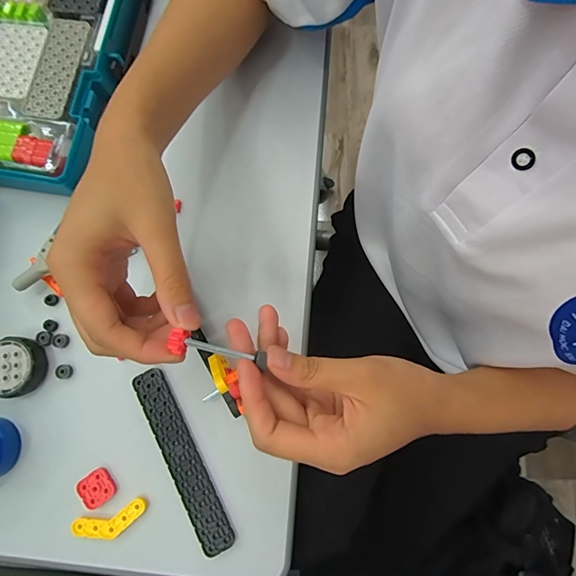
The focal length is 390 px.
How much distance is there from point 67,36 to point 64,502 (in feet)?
1.329

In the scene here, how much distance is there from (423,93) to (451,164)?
43 millimetres

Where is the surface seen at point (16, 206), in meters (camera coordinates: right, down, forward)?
(-0.257, -0.077, 0.367)

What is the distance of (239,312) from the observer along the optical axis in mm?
335

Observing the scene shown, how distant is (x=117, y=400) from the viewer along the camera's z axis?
323 millimetres

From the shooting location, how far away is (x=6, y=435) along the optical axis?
0.317 meters

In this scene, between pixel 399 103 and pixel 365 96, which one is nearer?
pixel 399 103

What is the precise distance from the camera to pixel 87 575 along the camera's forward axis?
30.1 centimetres

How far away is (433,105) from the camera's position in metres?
0.214

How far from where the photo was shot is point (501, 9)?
0.557 ft

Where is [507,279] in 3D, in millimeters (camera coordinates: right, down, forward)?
(126, -5, 221)

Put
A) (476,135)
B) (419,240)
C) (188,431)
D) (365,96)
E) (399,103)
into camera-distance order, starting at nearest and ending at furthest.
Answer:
(476,135)
(399,103)
(419,240)
(188,431)
(365,96)

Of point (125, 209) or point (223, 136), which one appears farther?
point (223, 136)

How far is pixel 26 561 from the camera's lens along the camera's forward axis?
303 mm

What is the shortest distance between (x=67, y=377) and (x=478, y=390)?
32.2 centimetres

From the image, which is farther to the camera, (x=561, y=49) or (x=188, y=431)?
(x=188, y=431)

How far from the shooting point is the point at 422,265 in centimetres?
30.9

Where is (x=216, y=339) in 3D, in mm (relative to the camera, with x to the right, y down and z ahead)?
(-61, 43, 328)

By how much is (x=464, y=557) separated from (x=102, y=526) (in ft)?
1.496

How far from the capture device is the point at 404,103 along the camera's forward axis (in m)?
0.232

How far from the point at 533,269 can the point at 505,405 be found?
0.104m

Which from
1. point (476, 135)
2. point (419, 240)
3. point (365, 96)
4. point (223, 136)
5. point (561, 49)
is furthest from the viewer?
point (365, 96)

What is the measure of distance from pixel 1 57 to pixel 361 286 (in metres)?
0.474
